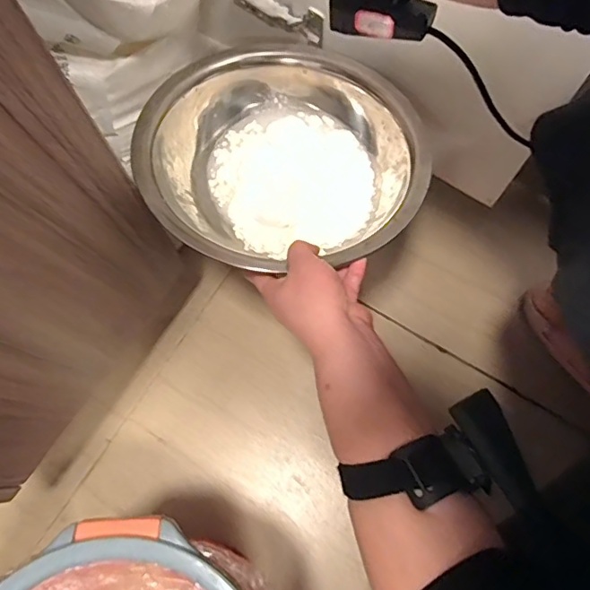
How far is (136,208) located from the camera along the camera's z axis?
46.7cm

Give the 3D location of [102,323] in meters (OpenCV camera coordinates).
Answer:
(-0.191, 0.028, 0.513)

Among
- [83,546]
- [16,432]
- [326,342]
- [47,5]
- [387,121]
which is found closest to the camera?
[326,342]

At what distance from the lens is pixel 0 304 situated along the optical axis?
0.37 m

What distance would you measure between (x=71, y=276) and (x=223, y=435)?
1.087 ft

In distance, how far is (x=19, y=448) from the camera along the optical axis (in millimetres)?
506

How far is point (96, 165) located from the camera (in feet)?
1.27

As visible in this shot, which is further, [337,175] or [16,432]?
[337,175]

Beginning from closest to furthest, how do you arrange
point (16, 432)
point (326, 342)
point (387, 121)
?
point (326, 342) → point (16, 432) → point (387, 121)

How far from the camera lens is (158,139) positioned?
1.665 ft

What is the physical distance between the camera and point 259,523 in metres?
0.64

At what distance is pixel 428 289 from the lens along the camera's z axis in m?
0.73

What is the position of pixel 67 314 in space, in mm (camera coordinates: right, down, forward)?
(-198, 17, 449)

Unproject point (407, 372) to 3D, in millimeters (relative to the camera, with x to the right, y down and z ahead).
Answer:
(151, 104, 690)

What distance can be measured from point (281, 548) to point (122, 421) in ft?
0.85

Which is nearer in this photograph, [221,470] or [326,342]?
[326,342]

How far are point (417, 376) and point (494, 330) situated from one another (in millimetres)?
124

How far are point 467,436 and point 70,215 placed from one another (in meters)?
0.32

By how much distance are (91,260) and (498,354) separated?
523 millimetres

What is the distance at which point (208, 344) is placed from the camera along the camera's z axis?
0.71 metres

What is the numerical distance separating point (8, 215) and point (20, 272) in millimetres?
52

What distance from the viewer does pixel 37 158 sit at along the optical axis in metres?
0.33

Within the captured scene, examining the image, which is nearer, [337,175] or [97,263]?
[97,263]
